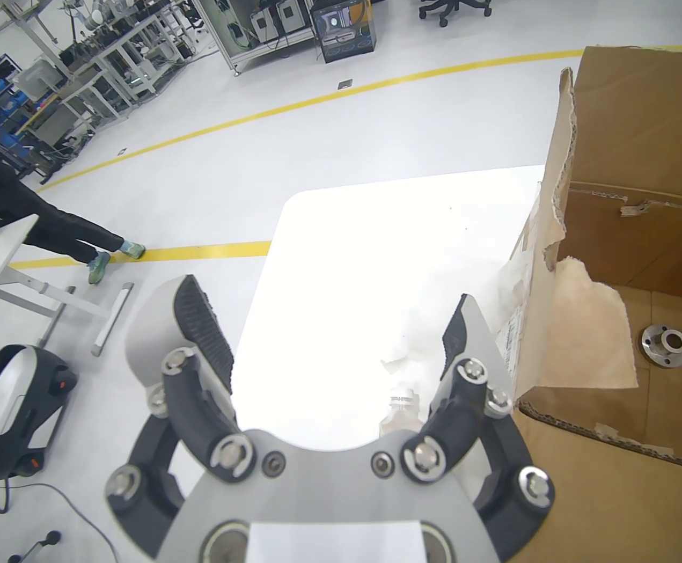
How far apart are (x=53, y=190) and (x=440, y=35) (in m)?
4.678

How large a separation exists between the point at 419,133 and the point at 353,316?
1.519 m

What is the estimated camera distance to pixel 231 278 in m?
1.363

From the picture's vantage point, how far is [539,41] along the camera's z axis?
1.718 metres

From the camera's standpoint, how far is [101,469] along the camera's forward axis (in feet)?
3.314

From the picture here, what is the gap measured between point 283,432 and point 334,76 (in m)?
2.681

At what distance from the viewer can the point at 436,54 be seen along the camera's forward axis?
6.331 feet

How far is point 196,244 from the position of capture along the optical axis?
1576 millimetres

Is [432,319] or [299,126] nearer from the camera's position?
[432,319]

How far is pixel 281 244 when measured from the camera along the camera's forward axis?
21.59 inches

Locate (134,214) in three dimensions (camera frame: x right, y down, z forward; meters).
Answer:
(-1.679, -0.544, 1.962)

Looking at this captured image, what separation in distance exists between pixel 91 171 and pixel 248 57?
89.01 inches

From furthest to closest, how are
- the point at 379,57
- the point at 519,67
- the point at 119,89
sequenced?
the point at 119,89 → the point at 379,57 → the point at 519,67

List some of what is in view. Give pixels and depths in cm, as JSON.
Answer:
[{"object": "computer case", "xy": [341, 22], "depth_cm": 208.4}]

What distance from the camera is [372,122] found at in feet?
5.577

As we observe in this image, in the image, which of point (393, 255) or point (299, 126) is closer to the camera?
point (393, 255)

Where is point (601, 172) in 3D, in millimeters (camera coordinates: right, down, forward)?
(224, -94, 210)

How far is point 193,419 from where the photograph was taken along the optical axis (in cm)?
7.0
